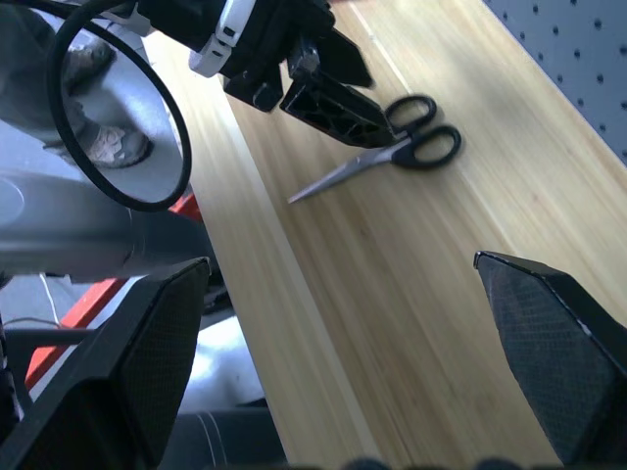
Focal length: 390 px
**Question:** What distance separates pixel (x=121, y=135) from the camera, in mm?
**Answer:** 1119 mm

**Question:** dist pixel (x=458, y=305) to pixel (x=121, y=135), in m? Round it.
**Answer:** 1.13 m

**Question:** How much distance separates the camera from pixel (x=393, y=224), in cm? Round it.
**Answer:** 28 cm

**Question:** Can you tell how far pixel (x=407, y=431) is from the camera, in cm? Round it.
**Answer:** 24 cm

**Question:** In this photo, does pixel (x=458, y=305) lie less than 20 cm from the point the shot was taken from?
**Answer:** no

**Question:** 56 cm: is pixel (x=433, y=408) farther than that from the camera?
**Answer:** no

